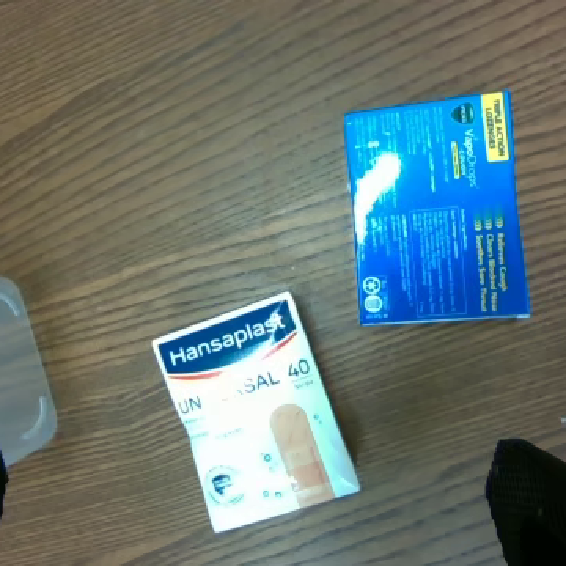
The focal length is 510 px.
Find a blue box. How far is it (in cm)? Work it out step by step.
Location: (441, 269)
Edges: (426, 103), (445, 319)
Size in the image = sqrt((445 - 426)^2 + (319 - 103)^2) = 217 px
Physical size: about 11.0 cm
Distance = focal length * physical size / size in the image = 510 * 11.0 / 217 = 25.9 cm
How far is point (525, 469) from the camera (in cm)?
8.2
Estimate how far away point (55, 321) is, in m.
0.33
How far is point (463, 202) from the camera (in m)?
0.25
